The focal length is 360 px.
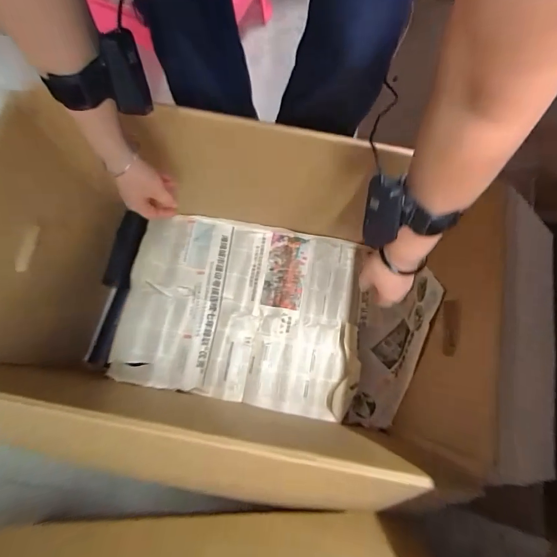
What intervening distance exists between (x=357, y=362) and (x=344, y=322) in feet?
0.27

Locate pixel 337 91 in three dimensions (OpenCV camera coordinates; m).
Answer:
(0.077, -0.244, 0.471)

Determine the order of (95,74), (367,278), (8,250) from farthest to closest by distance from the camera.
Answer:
(8,250), (367,278), (95,74)

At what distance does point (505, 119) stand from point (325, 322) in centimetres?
54.5

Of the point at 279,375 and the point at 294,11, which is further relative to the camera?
the point at 294,11

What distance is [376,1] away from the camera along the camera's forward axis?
40.8 cm

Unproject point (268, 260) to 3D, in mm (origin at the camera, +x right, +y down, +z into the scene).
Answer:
(-22, -38, 775)

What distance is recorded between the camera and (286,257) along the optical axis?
77.8 cm

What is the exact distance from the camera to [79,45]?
1.065ft

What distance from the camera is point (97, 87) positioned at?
13.79 inches

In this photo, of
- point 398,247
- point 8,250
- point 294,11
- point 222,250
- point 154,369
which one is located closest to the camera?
point 398,247

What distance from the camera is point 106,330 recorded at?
76.6 cm

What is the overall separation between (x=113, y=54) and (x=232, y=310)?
495 millimetres

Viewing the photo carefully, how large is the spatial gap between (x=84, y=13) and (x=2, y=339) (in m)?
0.47

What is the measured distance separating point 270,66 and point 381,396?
0.92 m

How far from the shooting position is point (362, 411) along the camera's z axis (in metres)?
0.72

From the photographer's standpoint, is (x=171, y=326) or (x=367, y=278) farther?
(x=171, y=326)

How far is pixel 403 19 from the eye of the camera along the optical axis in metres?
0.43

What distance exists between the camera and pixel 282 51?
1019mm

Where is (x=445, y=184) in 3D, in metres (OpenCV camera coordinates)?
(0.137, -0.078, 0.298)

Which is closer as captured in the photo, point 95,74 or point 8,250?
point 95,74

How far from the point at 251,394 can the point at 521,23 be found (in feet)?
2.18

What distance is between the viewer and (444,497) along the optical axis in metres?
0.46
